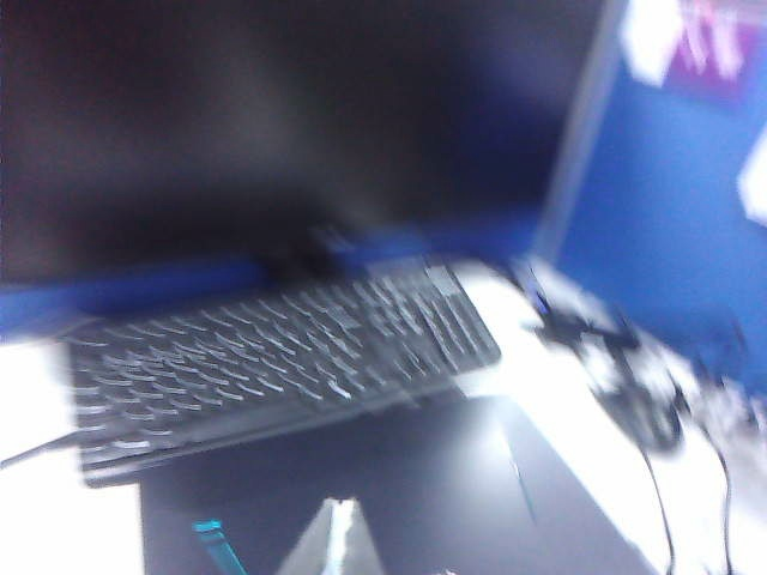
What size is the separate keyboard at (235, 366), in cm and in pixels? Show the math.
True span ≈ 41.9 cm
Edge pixels: (77, 408), (471, 305)
Span in the image = √((471 − 77)² + (408 − 305)²) = 407 px
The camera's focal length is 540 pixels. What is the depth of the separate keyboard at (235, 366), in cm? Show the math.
Distance from the camera = focal length × true span / span in the image = 540 × 41.9 / 407 = 55.6 cm
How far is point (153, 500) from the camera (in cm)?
40.0
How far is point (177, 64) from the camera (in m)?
0.379
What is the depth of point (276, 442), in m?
0.462
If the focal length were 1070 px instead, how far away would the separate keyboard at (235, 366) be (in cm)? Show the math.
Distance from the camera = focal length × true span / span in the image = 1070 × 41.9 / 407 = 110.2 cm
